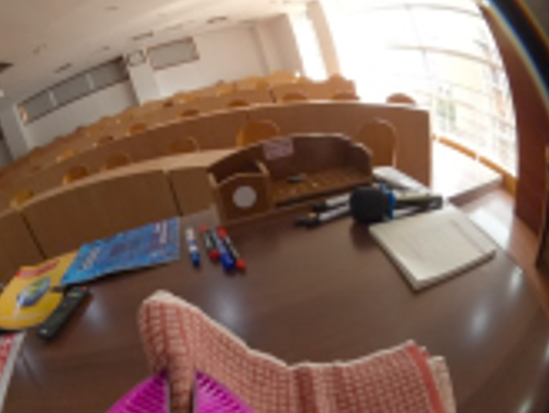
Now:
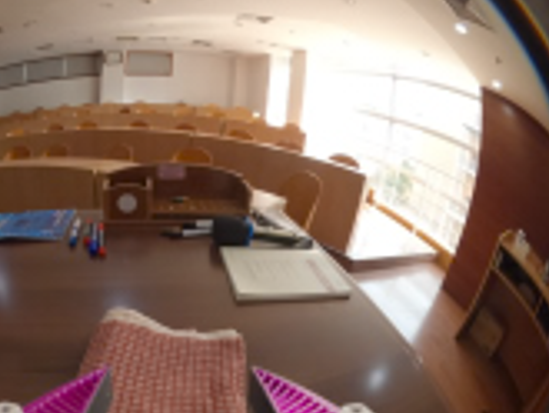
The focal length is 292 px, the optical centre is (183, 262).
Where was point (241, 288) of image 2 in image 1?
[416, 273]
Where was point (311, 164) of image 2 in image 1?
[376, 111]
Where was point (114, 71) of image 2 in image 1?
[142, 70]
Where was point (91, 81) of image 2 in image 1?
[122, 87]
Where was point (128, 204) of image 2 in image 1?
[246, 198]
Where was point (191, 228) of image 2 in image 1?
[325, 209]
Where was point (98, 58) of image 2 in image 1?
[120, 63]
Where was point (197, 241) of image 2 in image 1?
[336, 224]
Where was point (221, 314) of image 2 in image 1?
[410, 312]
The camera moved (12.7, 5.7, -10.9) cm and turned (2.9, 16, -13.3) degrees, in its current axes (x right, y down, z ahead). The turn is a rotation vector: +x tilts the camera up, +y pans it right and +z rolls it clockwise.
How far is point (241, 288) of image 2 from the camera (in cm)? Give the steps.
In image 1: (416, 273)
Lens distortion: too large to triangulate
Depth by eye: about 52.5 cm
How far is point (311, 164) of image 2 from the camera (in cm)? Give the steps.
In image 1: (376, 111)
Lens distortion: too large to triangulate
Depth by eye: about 244.6 cm
